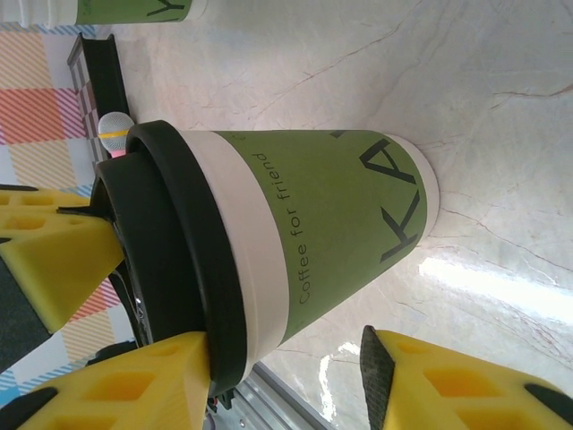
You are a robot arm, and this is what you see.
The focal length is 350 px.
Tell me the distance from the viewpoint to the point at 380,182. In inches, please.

It's 5.0 inches away.

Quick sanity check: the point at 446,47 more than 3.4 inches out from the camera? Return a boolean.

true

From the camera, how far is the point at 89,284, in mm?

The depth is 120 millimeters.

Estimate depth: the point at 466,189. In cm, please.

14.6 centimeters.

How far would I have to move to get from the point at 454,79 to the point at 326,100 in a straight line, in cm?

Straight line: 7.4 centimeters.

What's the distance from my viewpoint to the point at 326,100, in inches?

It's roughly 7.8 inches from the lens.

